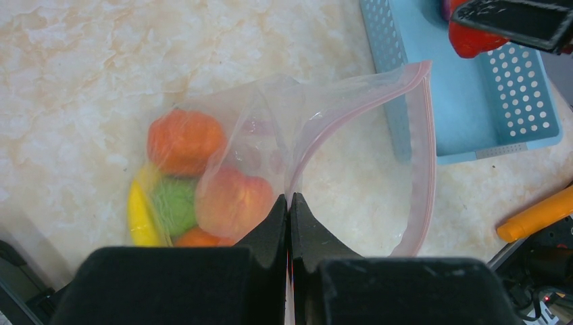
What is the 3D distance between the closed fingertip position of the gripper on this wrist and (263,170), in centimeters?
21.8

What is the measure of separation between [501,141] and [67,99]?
624mm

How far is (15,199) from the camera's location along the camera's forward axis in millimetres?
333

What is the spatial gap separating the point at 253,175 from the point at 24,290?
0.255m

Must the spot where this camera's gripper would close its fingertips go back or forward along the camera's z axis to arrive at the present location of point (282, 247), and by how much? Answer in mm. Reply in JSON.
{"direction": "back", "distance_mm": 67}

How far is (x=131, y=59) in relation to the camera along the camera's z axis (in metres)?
0.381

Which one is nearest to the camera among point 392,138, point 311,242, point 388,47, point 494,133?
point 311,242

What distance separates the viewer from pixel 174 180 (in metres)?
0.339

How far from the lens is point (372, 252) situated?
0.402 m

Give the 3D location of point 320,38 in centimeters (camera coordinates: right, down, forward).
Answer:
(4.4, -18.5, 43.6)

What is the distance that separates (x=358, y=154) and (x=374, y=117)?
0.062 meters

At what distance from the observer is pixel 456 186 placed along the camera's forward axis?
0.441 m

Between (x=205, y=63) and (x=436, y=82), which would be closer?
(x=205, y=63)

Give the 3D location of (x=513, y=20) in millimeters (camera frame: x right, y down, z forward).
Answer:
(174, -111, 225)

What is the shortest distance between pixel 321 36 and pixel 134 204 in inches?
13.47

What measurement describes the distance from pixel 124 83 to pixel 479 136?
0.523 metres

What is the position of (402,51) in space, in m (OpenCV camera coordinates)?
(0.141, -0.140, 0.368)

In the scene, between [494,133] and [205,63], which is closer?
[205,63]

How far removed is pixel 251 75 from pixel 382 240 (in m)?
0.294

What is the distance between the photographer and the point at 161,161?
335mm

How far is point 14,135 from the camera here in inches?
13.49

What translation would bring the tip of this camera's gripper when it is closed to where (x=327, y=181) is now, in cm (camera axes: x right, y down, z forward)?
(5.0, 0.7, 25.6)

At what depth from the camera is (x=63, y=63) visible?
365 millimetres

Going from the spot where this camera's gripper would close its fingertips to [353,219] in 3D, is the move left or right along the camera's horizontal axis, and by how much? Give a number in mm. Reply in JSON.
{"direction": "right", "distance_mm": 85}

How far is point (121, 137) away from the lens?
14.35 inches

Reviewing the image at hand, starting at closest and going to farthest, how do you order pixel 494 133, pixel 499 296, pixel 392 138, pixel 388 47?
pixel 499 296 < pixel 388 47 < pixel 392 138 < pixel 494 133

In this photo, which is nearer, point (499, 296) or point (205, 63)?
point (499, 296)
